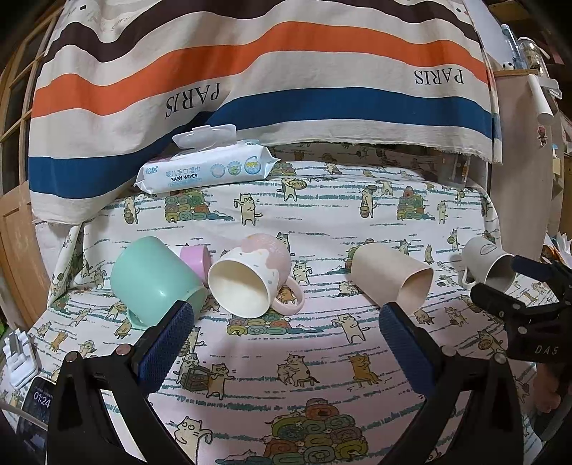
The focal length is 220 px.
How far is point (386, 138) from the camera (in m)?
0.358
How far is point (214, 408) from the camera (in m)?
0.136
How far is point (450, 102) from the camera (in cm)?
27.3
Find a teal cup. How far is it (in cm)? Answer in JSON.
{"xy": [149, 278], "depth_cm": 18.8}
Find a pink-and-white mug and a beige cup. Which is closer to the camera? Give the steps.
Pink-and-white mug: pixel (247, 278), depth ~ 26.8 cm
Beige cup: pixel (388, 275), depth ~ 23.7 cm
Depths: 23.7 < 26.8
Answer: beige cup
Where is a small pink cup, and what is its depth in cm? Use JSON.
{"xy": [195, 255], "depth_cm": 28.9}
